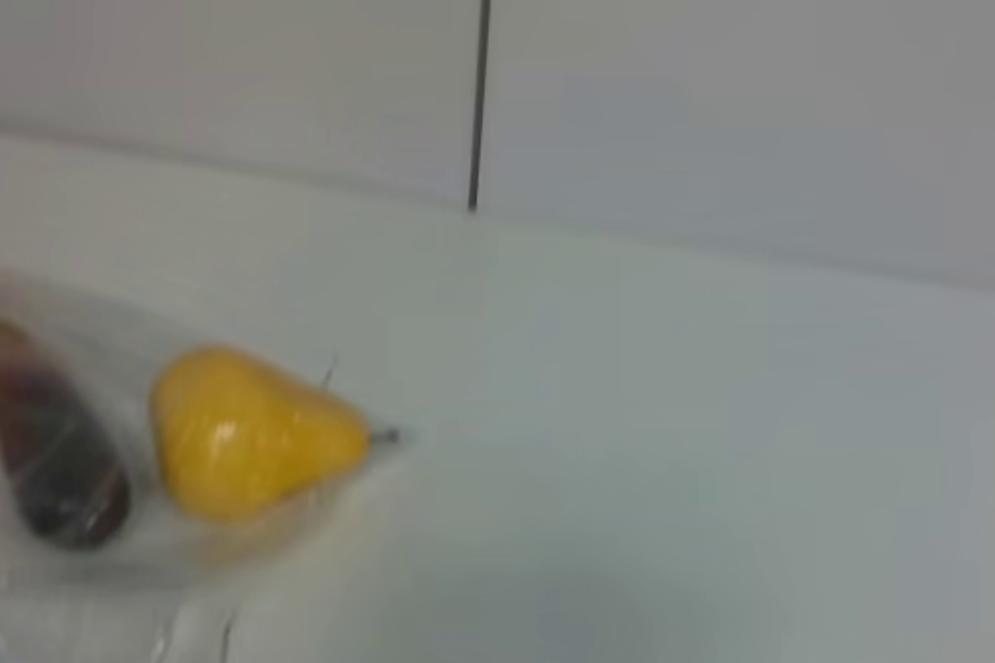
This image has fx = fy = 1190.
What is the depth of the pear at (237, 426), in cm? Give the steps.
Actual size ≈ 7.4 cm
Opposite edges: (159, 464), (314, 390)
Size in the image = sqrt((314 - 159)^2 + (464 - 390)^2) = 172 px
Distance from the camera = focal length * actual size / size in the image = 1190 * 7.4 / 172 = 51.2 cm
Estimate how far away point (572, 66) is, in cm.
67.3
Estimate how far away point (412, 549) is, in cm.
53.9
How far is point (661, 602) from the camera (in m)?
0.529
